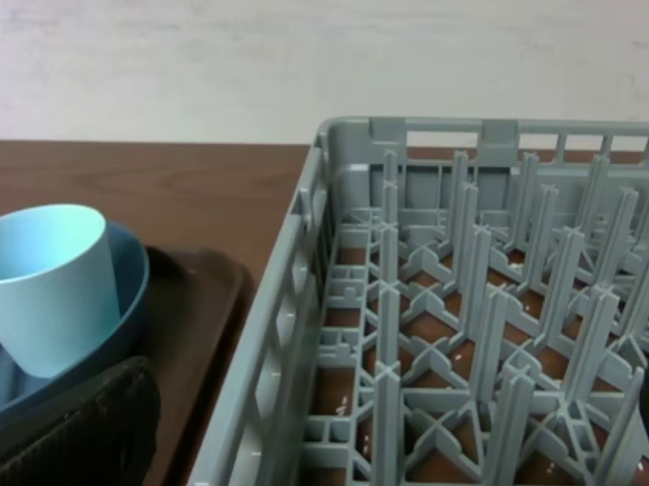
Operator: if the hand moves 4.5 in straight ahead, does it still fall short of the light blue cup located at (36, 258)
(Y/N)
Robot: Y
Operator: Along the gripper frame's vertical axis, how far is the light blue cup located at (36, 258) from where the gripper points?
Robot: down: 3.0 in
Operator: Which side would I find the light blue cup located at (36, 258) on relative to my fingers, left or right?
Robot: left
